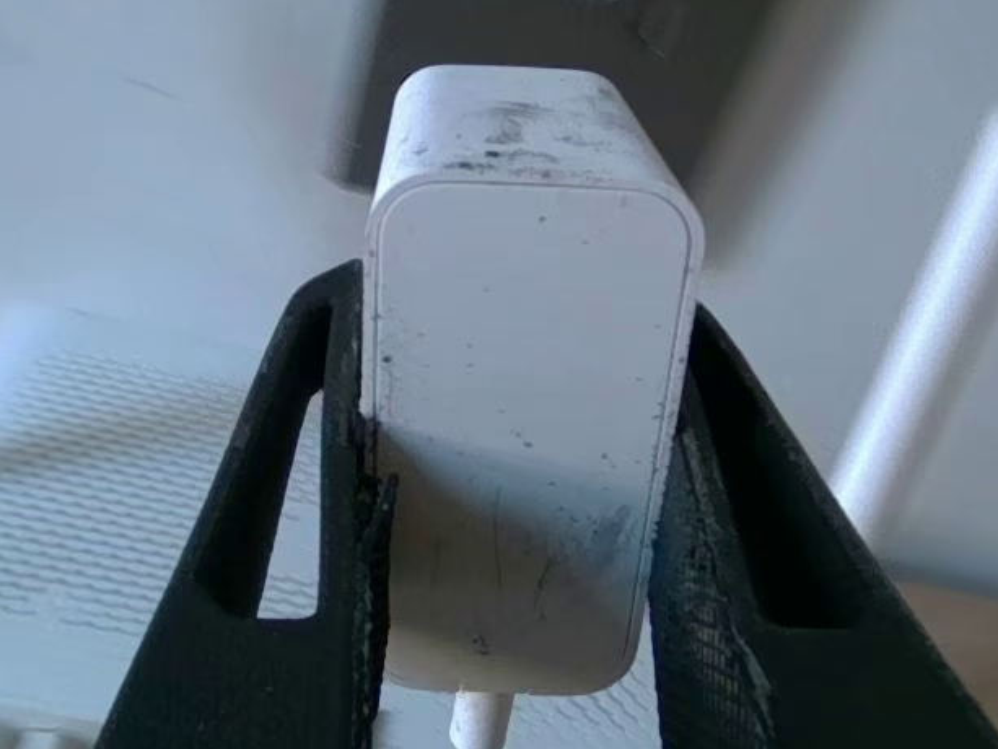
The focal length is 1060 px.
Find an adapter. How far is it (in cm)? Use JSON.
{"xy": [526, 385], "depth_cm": 9.7}
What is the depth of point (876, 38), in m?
0.246
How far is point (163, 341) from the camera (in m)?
0.320
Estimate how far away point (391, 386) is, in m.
0.098
